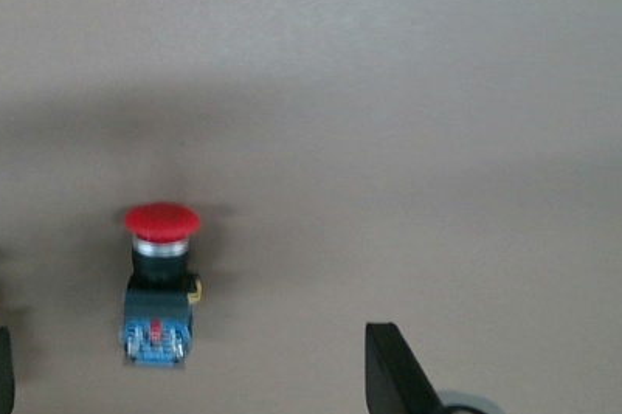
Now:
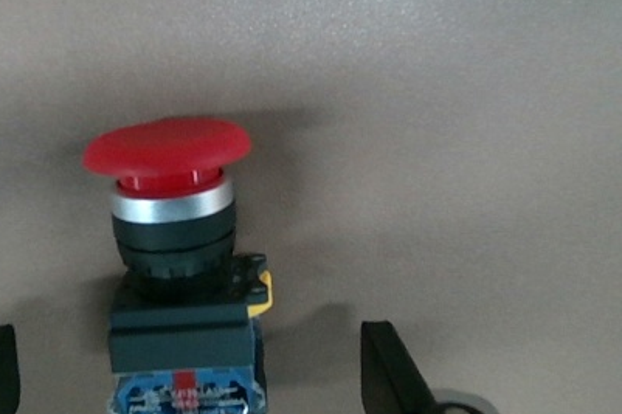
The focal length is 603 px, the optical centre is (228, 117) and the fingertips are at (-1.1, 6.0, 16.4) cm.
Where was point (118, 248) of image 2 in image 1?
[132, 260]
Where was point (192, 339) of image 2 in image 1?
[162, 309]
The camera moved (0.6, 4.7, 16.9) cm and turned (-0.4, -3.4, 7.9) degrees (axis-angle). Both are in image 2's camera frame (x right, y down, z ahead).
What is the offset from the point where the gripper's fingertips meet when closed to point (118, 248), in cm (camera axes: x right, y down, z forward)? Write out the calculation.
Same point in image 1: (132, 260)
Lens distortion: small
Corrected for the turn = (132, 260) rotated by (0.4, 3.4, -7.9) degrees = (188, 264)
Shift in x = 188 - 118 = 70 px
Pixels from centre = 188 - 228 = -40 px
Depth = (focal length * move right - pixels from centre * move ahead) / shift = (603 * 0.6 - (-40) * 16.9) / 70 = (361.8 - (-676)) / 70 = 1037.8 / 70 = 14.8 cm
Right of the camera = (x - centre x) * depth / focal length = (118 - 228) * 14.8 / 603 = -2.7 cm
Down from the camera = (y - centre y) * depth / focal length = (248 - 117) * 14.8 / 603 = 3.2 cm
From the fingertips = (right, down, depth) - fingertips = (-2.7, 3.2, 14.8) - (-1.1, 6.0, 16.4) = (-1.6, -2.8, -1.6) cm
Between the fingers? no
